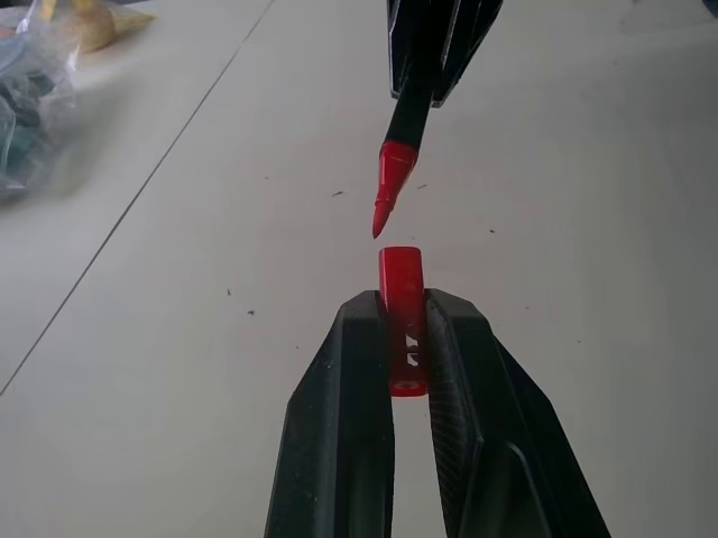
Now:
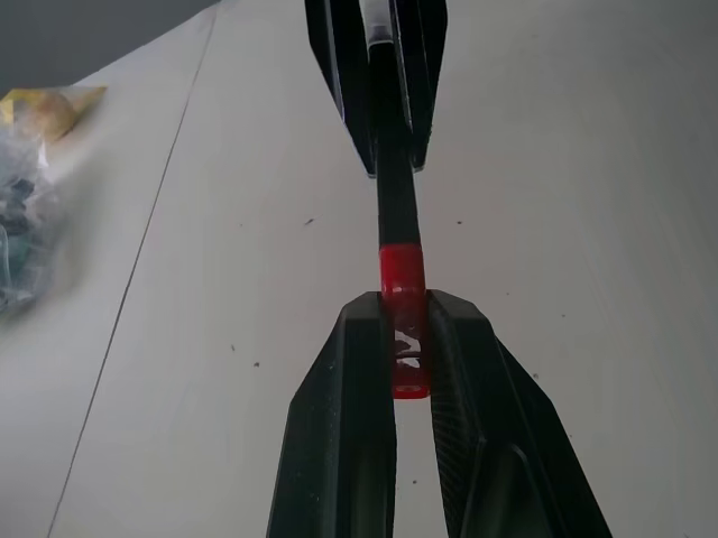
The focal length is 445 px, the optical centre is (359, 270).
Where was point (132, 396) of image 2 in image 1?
[106, 313]
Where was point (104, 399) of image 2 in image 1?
[74, 309]
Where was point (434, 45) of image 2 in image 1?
moved
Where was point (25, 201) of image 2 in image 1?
[41, 98]
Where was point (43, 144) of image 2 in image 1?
[76, 49]
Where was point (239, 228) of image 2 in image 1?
[261, 180]
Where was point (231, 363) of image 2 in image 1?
[221, 306]
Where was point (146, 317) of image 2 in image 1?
[140, 241]
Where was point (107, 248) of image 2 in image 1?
[115, 165]
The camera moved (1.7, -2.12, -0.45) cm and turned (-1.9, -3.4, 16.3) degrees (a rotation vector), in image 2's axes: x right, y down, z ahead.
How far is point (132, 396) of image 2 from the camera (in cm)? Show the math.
Match in image 1: (106, 313)
Lens distortion: small
Without the rotation = (106, 313) rotated by (1.9, 3.4, -16.3) degrees = (160, 360)
Parallax in y = 360 - 396 = -36 px
Pixels from centre = 360 - 270 = 90 px
Depth = (focal length · move down - pixels from centre · move ahead) / parallax = (445 · (-2.12) - 90 · (-0.45)) / (-36) = (-943.4 - (-40.5)) / (-36) = -902.9 / (-36) = 25.1 cm
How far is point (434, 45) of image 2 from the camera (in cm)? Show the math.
Match in image 1: it moved, so can't triangulate
Depth by eye ≈ 11.3 cm
